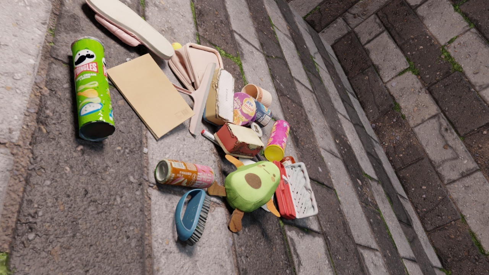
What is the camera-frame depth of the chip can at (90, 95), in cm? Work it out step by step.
Edge pixels: (88, 36), (98, 141)
Actual span parallel to the image plane ≈ 22.7 cm
Span in the image = √((98 − 88)² + (141 − 36)²) = 105 px
Focal length ≈ 350 px
Distance = focal length × actual span / span in the image = 350 × 22.7 / 105 = 75.7 cm
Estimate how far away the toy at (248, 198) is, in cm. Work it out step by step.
Edge pixels: (233, 156), (233, 232)
Actual span parallel to the image plane ≈ 21.1 cm
Span in the image = 232 − 156 = 76 px
Distance = focal length × actual span / span in the image = 350 × 21.1 / 76 = 97.2 cm
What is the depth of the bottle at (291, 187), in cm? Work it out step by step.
Edge pixels: (291, 156), (291, 218)
Actual span parallel to the image plane ≈ 22.0 cm
Span in the image = 218 − 156 = 62 px
Distance = focal length × actual span / span in the image = 350 × 22.0 / 62 = 124.2 cm
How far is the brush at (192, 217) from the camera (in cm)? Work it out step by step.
Edge pixels: (202, 189), (187, 244)
Actual span parallel to the image plane ≈ 12.8 cm
Span in the image = √((202 − 187)² + (244 − 189)²) = 57 px
Distance = focal length × actual span / span in the image = 350 × 12.8 / 57 = 78.6 cm
